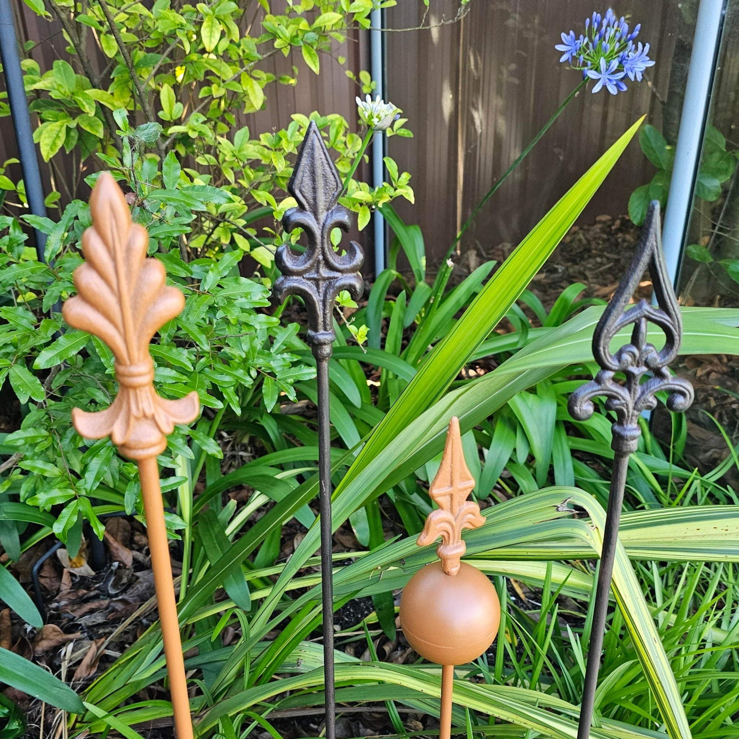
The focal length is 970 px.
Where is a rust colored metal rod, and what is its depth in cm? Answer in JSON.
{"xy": [318, 303], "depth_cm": 81.8}
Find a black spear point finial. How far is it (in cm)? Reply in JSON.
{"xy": [638, 346], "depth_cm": 76.1}
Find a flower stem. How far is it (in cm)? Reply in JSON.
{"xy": [513, 167], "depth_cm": 163.8}
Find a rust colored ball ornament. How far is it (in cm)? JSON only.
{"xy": [450, 613], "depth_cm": 82.0}
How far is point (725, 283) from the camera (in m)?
1.856
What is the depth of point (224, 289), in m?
1.159
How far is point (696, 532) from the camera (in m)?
0.990
